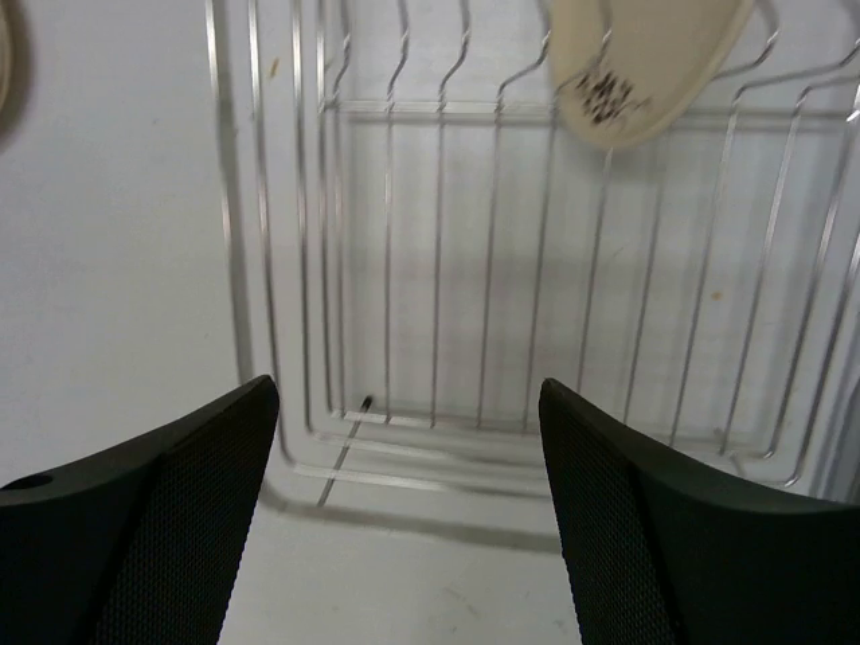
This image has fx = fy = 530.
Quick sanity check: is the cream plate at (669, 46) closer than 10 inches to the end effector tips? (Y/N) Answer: Y.
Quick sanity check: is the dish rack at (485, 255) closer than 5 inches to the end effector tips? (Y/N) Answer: N.
